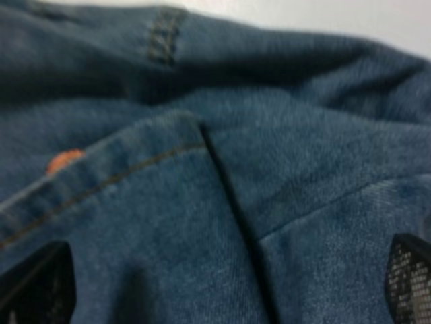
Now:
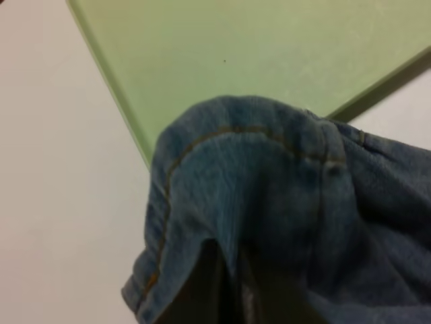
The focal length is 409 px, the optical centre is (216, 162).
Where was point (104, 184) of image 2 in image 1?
out of view
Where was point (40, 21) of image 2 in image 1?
out of view
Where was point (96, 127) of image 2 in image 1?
out of view
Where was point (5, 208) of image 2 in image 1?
out of view
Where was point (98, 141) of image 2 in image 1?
out of view
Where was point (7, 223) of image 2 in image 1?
out of view
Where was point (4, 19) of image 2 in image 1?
out of view
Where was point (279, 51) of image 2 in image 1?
out of view
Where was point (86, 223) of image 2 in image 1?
out of view
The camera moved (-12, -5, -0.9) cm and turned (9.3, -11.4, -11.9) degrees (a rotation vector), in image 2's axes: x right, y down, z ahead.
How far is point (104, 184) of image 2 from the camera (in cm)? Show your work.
Match in image 1: out of view, so can't triangulate
Estimated depth ≈ 28.7 cm
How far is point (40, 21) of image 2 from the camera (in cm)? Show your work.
Match in image 1: out of view, so can't triangulate
Estimated depth ≈ 33.9 cm
